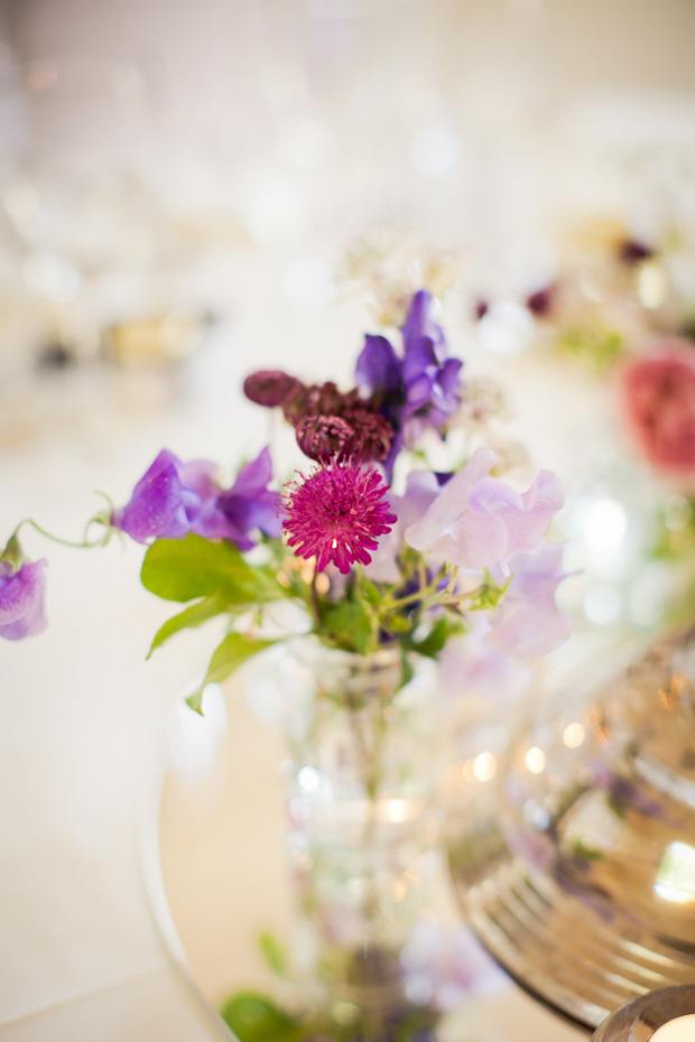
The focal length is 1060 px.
Operator: From the purple sweet pea flower at pixel <411, 377>, how far is the lavender sweet pea flower at pixel <485, 517> (centimetres)?
Robot: About 5.5 centimetres, straight-line.
Operator: From the spot at pixel <352, 512>, how far is the spot at pixel <139, 808> (centimetres)?
Robot: About 22.0 centimetres, straight-line.
Operator: From the pink spiky flower at pixel <337, 514>, how far is the spot at pixel <222, 526> (centimetres)?
Robot: About 5.7 centimetres, straight-line.
Operator: From where this photo was taken, how far away is the purple sweet pea flower at pixel <411, 377> (centimetres)?
Robot: Estimated at 28.8 centimetres.
Operator: Is the pink spiky flower at pixel <337, 514> nearer than 40 centimetres to the camera or not? Return a boolean.
Robot: true
Operator: From the camera, how far is the spot at pixel <352, 512> (centimetres)?
Robot: Roughly 25.2 centimetres from the viewpoint.
Operator: depth from camera for the spot at pixel <222, 526>
(Unit: centimetres)
Robot: About 29.9 centimetres from the camera.
